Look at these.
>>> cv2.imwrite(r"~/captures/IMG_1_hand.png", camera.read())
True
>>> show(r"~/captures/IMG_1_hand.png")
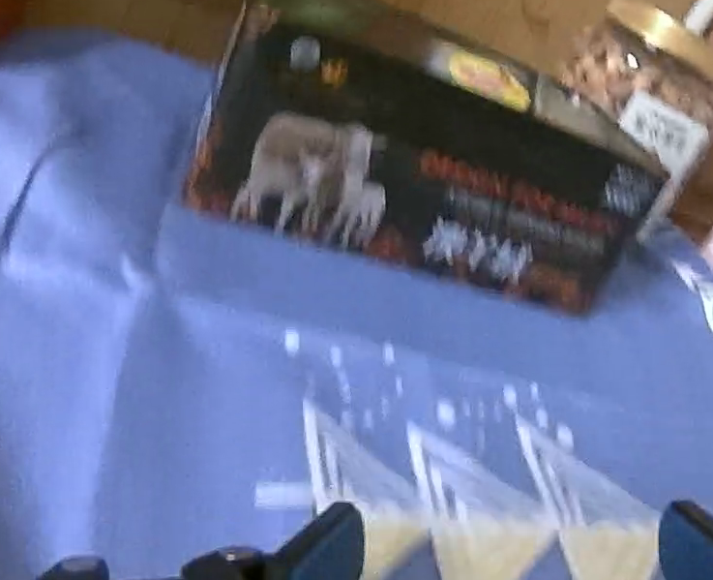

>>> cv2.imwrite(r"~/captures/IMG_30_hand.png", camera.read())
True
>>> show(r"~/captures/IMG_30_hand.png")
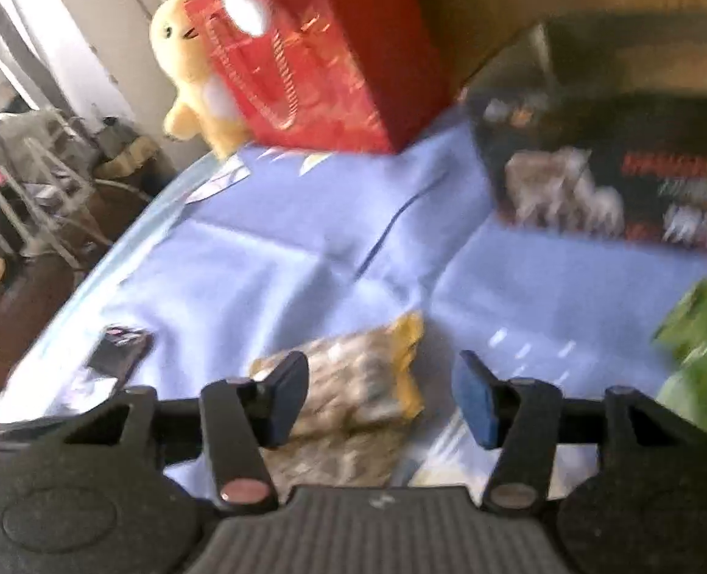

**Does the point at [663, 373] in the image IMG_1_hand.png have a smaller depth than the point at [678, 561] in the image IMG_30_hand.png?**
No

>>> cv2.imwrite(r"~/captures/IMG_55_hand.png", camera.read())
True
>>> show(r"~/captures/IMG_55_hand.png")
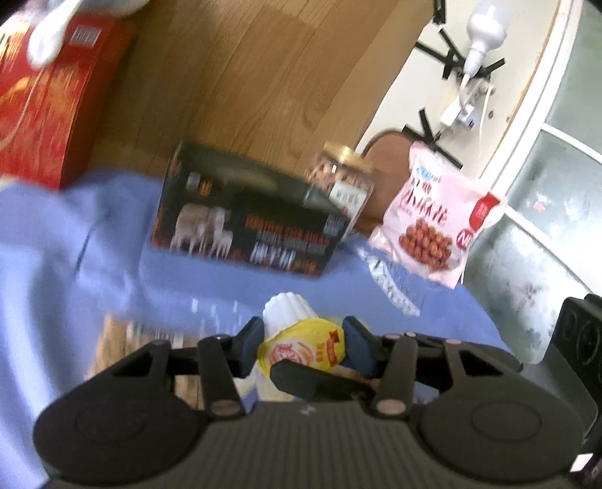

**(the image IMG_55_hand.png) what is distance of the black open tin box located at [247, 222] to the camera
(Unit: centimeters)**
26

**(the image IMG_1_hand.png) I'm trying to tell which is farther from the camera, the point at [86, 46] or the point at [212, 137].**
point at [86, 46]

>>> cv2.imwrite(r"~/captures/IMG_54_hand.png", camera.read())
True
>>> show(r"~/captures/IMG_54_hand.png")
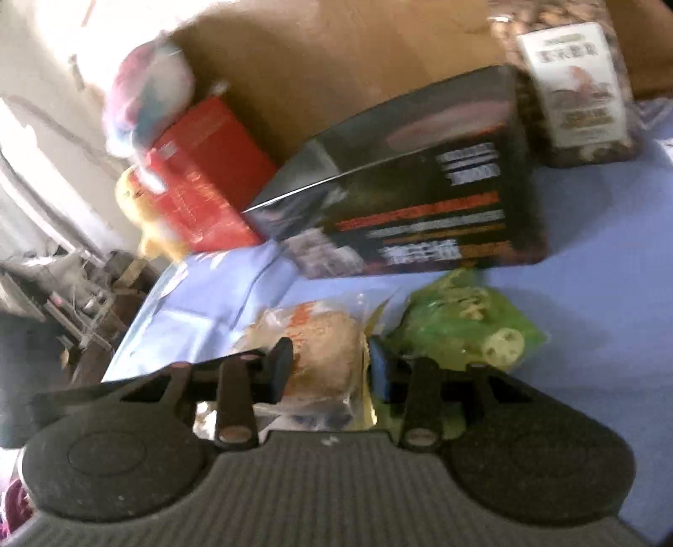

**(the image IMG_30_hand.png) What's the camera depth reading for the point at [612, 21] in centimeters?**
21

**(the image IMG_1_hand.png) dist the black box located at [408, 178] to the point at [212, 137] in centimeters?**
8

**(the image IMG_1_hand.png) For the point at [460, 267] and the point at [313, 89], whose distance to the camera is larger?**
point at [460, 267]

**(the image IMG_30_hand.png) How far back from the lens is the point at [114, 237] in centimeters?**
67

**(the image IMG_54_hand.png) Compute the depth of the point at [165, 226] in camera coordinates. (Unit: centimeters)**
52

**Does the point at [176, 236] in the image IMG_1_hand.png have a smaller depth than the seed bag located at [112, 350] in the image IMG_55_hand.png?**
No

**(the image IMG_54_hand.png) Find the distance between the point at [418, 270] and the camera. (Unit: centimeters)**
20

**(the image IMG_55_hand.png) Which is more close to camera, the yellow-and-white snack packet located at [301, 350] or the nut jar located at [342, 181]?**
yellow-and-white snack packet

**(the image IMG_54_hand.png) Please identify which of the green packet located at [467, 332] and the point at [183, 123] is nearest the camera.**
green packet located at [467, 332]

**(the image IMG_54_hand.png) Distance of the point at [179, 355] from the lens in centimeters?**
33

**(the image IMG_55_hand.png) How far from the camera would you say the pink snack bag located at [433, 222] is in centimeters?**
49

